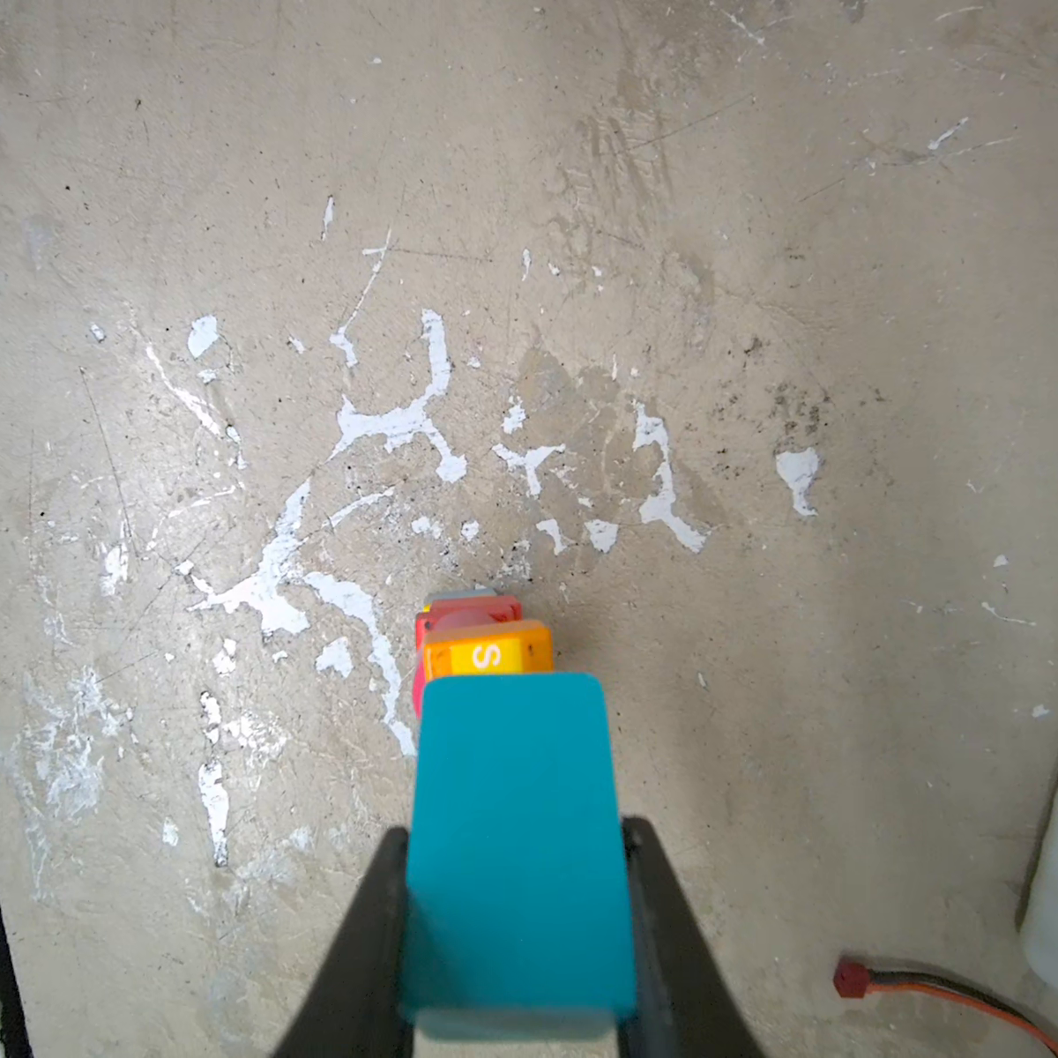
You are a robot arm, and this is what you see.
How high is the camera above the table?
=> 10.5 inches
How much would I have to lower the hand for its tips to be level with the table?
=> 6.7 inches
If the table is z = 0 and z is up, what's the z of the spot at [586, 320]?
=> 0.0 inches
